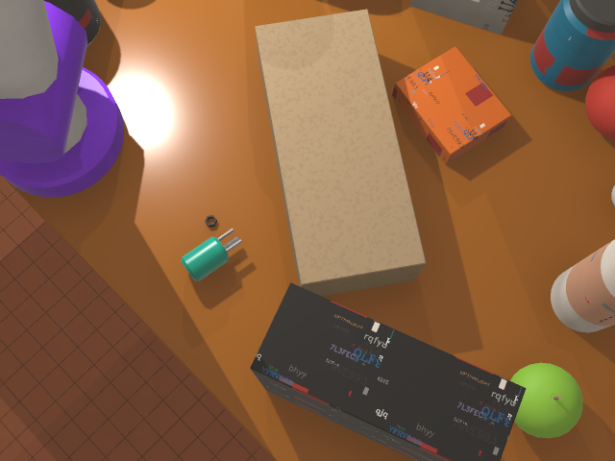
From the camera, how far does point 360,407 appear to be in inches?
16.97

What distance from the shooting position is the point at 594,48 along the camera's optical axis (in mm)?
631

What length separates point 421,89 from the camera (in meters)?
0.685

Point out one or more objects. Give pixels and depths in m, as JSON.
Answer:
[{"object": "box", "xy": [384, 382], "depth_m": 0.435}]

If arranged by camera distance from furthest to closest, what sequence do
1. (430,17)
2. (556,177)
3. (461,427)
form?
(430,17)
(556,177)
(461,427)

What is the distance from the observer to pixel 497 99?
0.682m

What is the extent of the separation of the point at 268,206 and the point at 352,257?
0.119 meters

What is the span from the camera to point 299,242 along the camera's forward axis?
60.0 centimetres

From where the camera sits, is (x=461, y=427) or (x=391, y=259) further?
(x=391, y=259)

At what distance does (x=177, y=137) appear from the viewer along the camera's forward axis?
698 millimetres

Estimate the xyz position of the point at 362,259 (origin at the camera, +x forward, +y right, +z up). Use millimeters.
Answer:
(596, 46, -24)

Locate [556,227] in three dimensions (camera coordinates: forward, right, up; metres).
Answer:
(0.675, 0.233, 0.003)

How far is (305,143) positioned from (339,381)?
9.97 inches

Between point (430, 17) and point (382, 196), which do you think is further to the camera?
point (430, 17)

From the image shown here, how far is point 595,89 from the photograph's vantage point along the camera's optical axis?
26.18 inches

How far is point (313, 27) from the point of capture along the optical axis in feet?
2.155

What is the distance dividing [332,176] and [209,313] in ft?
0.547

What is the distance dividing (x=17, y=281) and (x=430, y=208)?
0.950m
